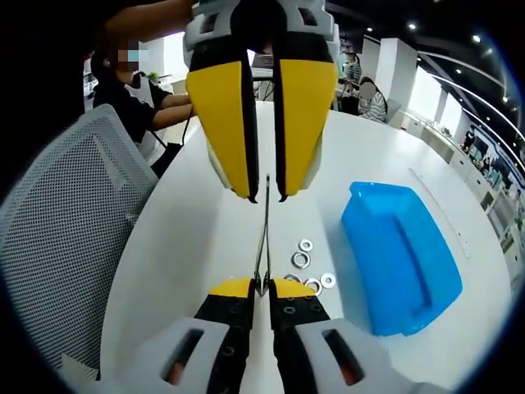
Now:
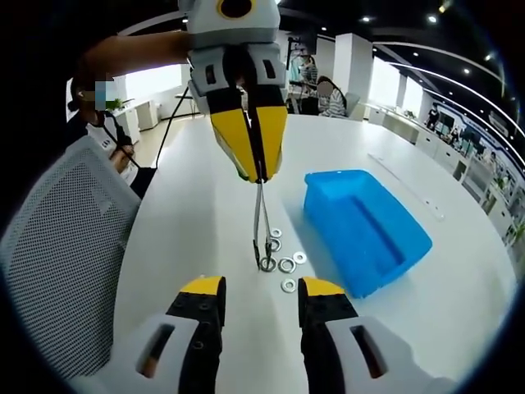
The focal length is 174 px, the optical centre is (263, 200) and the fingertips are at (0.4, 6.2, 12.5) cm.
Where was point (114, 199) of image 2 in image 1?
[129, 175]
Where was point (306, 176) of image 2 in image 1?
[352, 184]
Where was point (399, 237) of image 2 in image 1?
[433, 274]
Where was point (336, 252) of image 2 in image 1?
[368, 281]
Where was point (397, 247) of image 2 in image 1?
[428, 284]
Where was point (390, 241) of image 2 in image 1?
[422, 277]
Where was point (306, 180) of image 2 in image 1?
[351, 188]
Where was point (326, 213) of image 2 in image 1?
[364, 232]
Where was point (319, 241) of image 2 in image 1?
[353, 265]
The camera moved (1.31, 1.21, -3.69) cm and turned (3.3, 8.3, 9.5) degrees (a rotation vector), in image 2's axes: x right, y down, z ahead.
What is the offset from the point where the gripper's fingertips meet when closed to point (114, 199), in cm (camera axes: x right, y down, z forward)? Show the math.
Same point in image 1: (129, 175)
Lens distortion: too large to triangulate
Depth ≈ 20.1 cm
Right of the camera ≈ -23.7 cm
Down from the camera ≈ -0.3 cm
From the fingertips = (right, down, depth) - fingertips = (-23.7, -0.3, 20.1) - (0.4, 6.2, 12.5) = (-24.1, -6.5, 7.6) cm
Would closing now pinch that exact spot? no
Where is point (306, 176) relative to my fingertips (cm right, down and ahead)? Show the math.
Same point in image 1: (352, 184)
Lens distortion: too large to triangulate
Depth ≈ 22.4 cm
Right of the camera ≈ 5.7 cm
Down from the camera ≈ -3.2 cm
From the fingertips = (right, down, depth) - fingertips = (5.7, -3.2, 22.4) - (0.4, 6.2, 12.5) = (5.3, -9.4, 9.9) cm
Would closing now pinch that exact spot? no
